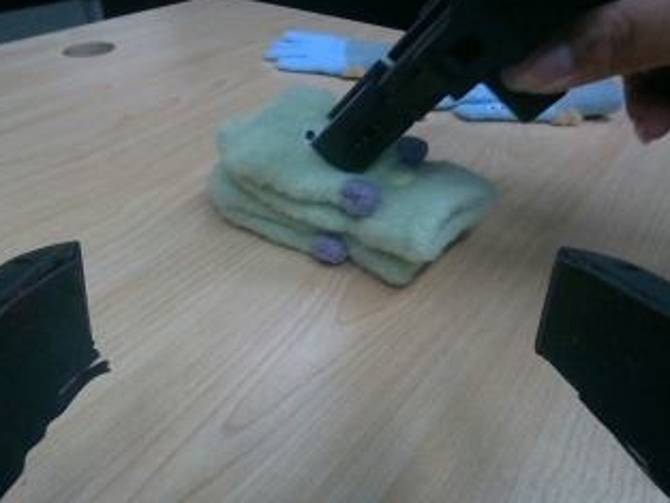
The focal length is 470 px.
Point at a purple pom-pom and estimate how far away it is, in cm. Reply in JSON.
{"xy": [358, 191], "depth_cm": 18.2}
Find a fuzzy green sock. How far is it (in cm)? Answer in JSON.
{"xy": [382, 219], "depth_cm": 18.4}
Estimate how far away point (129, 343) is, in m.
0.171
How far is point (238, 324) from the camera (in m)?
0.177
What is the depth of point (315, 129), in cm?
20.7
